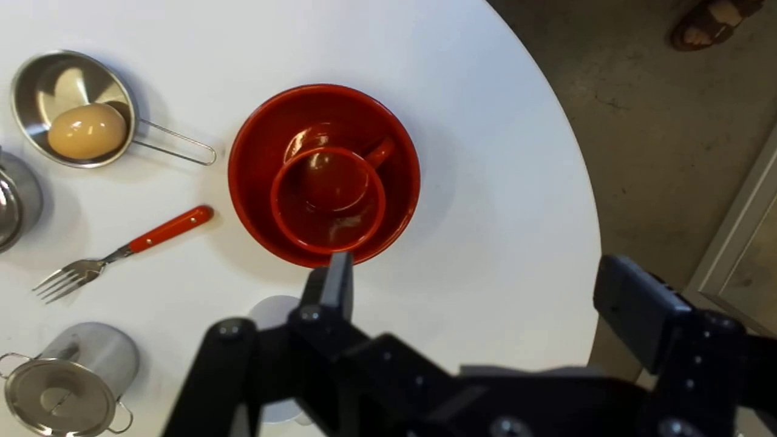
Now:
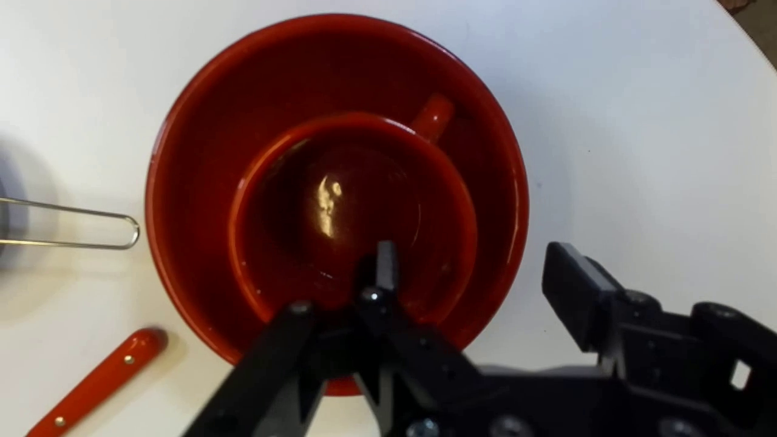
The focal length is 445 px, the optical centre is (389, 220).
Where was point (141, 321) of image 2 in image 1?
[202, 201]
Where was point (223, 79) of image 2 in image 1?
[282, 102]
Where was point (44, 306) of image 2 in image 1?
[148, 179]
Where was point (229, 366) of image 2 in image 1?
[244, 236]
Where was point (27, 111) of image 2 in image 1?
[160, 69]
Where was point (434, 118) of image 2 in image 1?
[382, 152]
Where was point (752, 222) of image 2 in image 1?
[543, 233]
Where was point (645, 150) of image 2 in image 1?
[499, 182]
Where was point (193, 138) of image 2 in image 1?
[259, 124]
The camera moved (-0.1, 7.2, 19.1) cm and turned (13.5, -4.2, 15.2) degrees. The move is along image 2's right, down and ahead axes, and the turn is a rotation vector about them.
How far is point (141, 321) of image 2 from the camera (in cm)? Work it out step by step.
In image 1: (202, 201)
Lens distortion: small
Without the rotation = (202, 201) rotated by (-13.5, 4.2, -15.2) degrees = (250, 351)
Shift in x = 250 - 141 = 109 px
Pixels from centre = 250 - 389 = -139 px
Depth = (focal length * move right - pixels from centre * move ahead) / shift = (445 * (-0.1) - (-139) * 19.1) / 109 = (-44.5 - (-2654.9)) / 109 = 2610.4 / 109 = 23.9 cm
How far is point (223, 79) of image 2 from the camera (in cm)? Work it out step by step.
In image 1: (282, 102)
Lens distortion: small
Without the rotation = (282, 102) rotated by (-13.5, 4.2, -15.2) degrees = (306, 236)
Shift in y = 236 - 79 = 157 px
Pixels from centre = 236 - 220 = 16 px
Depth = (focal length * move down - pixels from centre * move ahead) / shift = (445 * 7.2 - 16 * 19.1) / 157 = (3204 - 305.6) / 157 = 2898.4 / 157 = 18.5 cm
